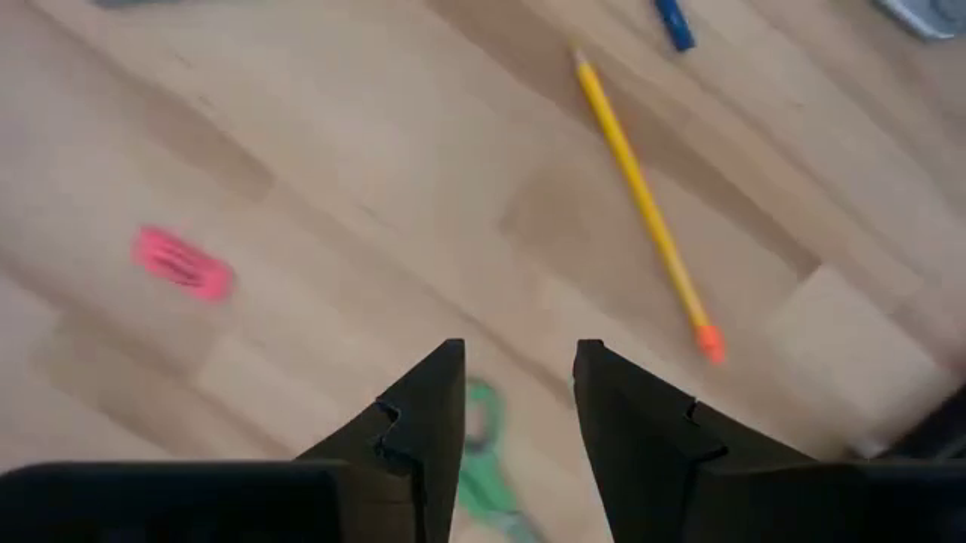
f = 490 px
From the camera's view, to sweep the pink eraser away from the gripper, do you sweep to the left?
Yes
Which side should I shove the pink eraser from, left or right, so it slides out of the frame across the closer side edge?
Right
